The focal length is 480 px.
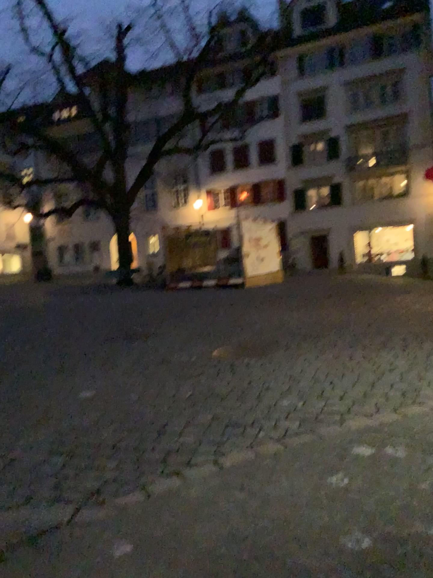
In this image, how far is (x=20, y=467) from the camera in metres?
2.76

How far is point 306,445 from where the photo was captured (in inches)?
107

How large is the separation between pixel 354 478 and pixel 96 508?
1205mm

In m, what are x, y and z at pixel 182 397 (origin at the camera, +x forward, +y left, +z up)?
(3.70, 0.25, -0.89)

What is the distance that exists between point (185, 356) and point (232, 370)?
0.57 meters

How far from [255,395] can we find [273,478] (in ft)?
4.40

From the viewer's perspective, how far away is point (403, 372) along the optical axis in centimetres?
380

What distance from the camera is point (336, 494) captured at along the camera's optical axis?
2.11 metres

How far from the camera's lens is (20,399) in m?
3.84

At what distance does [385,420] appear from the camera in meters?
2.92

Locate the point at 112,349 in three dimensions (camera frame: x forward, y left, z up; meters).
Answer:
(4.98, 1.07, -0.70)

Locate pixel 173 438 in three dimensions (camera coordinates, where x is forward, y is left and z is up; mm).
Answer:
(3014, 263, -976)

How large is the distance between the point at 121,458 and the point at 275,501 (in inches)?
41.2

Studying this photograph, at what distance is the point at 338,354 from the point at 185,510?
2.78m

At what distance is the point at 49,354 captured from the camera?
193 inches

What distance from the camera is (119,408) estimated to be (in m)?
3.55

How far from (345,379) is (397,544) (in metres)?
2.24

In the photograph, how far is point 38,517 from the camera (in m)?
2.24
